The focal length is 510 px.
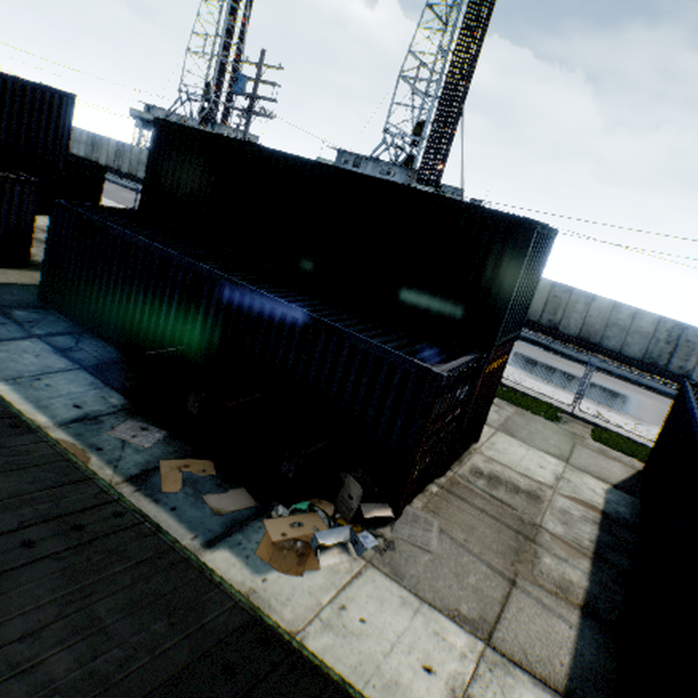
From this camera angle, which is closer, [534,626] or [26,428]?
[26,428]

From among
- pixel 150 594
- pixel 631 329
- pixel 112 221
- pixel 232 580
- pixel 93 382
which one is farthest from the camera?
pixel 631 329

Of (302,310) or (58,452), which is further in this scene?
(302,310)

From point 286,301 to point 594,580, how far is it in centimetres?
809

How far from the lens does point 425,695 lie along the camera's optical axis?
6.72 meters

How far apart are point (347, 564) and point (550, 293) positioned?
88.6ft

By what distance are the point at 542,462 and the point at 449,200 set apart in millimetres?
7628

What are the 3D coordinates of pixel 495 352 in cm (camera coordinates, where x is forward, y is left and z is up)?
(1181, -341, -3)

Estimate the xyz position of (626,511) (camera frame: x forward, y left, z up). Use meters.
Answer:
(12.75, -6.79, -3.91)

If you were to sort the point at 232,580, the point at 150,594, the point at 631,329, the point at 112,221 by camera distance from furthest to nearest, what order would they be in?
the point at 631,329 → the point at 112,221 → the point at 232,580 → the point at 150,594

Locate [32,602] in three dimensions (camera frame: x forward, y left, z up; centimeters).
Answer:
(232, 135, -107)

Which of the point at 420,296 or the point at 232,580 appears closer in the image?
the point at 232,580

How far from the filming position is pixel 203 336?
1191cm

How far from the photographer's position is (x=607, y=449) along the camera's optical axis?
16.3m

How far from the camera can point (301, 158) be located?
42.7 feet

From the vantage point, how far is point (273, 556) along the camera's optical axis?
8.20 meters

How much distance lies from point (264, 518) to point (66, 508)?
630cm

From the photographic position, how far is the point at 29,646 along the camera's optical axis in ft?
7.01

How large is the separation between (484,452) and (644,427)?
9740mm

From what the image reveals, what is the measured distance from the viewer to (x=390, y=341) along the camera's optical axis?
10.5m

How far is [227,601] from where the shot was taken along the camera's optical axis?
8.96ft

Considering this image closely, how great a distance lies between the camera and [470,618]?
811cm

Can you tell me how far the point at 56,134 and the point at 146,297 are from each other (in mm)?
9578
